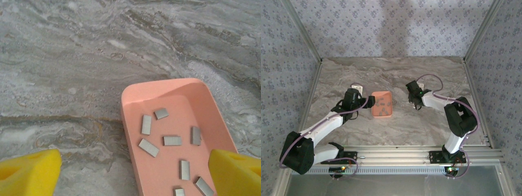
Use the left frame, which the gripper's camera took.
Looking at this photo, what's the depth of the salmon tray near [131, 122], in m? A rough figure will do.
0.22 m

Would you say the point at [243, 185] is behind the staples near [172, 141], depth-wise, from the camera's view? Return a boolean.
false

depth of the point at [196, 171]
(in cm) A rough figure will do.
22 cm

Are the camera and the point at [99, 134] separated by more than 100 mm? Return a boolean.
true

